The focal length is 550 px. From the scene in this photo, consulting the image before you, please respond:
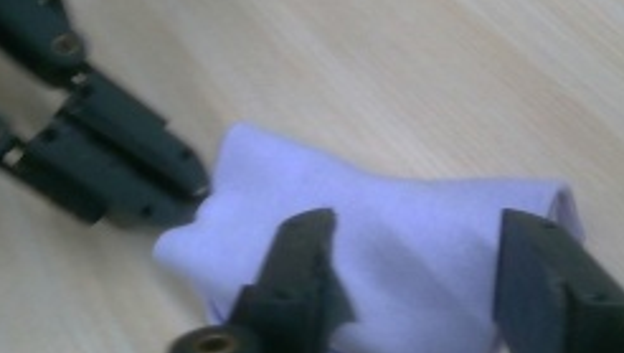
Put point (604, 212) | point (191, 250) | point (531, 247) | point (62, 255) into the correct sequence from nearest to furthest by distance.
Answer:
point (531, 247) → point (191, 250) → point (604, 212) → point (62, 255)

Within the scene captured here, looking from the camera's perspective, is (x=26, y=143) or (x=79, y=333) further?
(x=79, y=333)

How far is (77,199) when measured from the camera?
0.447 ft

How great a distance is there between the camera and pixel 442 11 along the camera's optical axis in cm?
18.2

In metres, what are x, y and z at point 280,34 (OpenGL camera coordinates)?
(-0.010, 0.047, -0.188)

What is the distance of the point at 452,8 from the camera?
182mm

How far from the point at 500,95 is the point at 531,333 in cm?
10.4

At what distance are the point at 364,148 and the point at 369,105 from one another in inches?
0.60

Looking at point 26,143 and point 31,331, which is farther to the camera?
point 31,331

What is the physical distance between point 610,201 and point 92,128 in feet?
0.441

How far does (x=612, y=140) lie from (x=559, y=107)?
0.018 m

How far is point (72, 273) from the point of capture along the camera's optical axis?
16.0 centimetres

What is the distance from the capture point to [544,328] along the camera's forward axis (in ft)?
0.234

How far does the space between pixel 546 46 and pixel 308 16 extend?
7.8 centimetres

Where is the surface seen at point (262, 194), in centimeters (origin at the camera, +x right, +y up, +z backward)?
(-1.0, -0.4, -12.0)

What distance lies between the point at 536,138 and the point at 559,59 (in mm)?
30

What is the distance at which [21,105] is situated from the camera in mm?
191

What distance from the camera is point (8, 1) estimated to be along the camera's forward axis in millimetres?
132

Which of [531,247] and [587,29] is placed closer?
[531,247]

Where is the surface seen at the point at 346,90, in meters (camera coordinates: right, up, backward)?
(0.011, 0.027, -0.174)

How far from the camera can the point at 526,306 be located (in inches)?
3.06

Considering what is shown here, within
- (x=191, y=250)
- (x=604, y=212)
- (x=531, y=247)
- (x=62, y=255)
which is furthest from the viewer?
(x=62, y=255)

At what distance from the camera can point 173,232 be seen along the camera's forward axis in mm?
140
